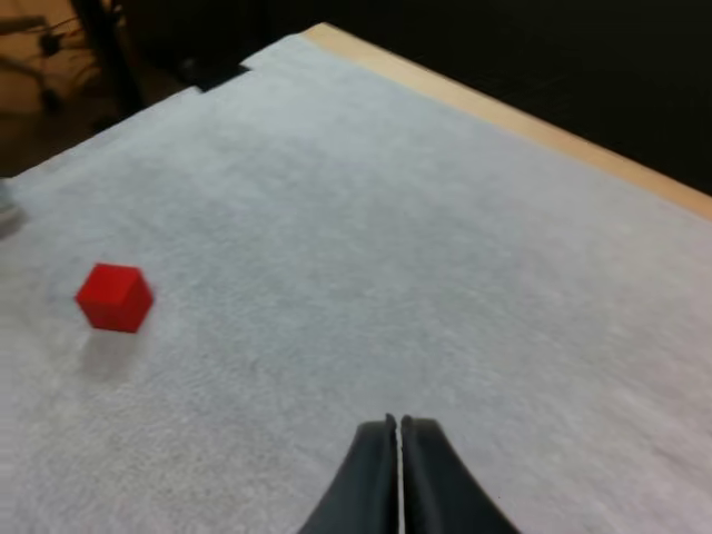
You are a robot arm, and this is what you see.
**Does the red cube near (115, 296) measure less than 3 cm from side to side? Reply YES or NO.**
NO

